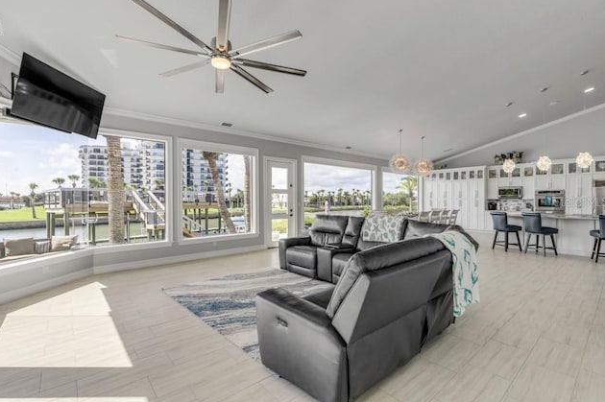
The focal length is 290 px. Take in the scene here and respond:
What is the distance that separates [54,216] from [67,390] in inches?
127

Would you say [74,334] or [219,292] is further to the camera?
[219,292]

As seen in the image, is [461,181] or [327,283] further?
[461,181]

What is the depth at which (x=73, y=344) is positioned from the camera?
2.49 metres

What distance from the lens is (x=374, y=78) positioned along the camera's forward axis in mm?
4551

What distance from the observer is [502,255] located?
611 cm

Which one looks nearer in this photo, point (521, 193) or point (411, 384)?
point (411, 384)

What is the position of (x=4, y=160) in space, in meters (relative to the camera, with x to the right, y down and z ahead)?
(-3.64, -0.49, 3.56)

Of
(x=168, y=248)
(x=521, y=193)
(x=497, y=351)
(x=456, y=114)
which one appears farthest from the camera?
(x=521, y=193)

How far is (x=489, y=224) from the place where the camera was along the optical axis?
8.57 m

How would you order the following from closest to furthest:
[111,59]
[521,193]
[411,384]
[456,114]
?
[411,384], [111,59], [456,114], [521,193]

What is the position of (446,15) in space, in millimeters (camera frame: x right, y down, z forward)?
(1611, -2080, 3260)

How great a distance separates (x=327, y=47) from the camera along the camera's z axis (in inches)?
143

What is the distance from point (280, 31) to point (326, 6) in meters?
0.57

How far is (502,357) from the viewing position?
2.26 m

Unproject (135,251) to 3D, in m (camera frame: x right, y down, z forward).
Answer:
(-2.88, 0.88, 5.03)

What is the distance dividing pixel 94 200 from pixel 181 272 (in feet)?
6.17

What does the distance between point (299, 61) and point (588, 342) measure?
13.7 feet

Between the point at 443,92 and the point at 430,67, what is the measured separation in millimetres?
1126

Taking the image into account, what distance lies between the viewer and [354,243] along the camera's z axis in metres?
4.50

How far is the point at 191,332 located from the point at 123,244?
3094mm

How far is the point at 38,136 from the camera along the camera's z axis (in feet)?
12.9

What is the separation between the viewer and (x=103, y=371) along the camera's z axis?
2112 mm
